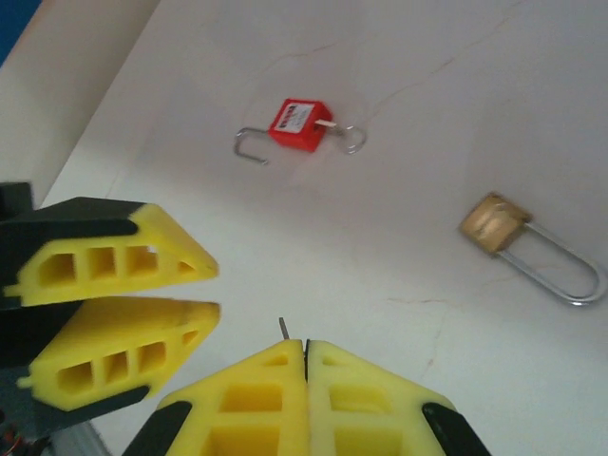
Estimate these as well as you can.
Query: Should a planner that only sees the left half of the picture be able to grasp the brass padlock @ 494,225?
Result: No.
Query: After rotating the picture a whole turn, is the brass padlock @ 494,225 on the left or right of the red padlock @ 297,124?
Result: Right.
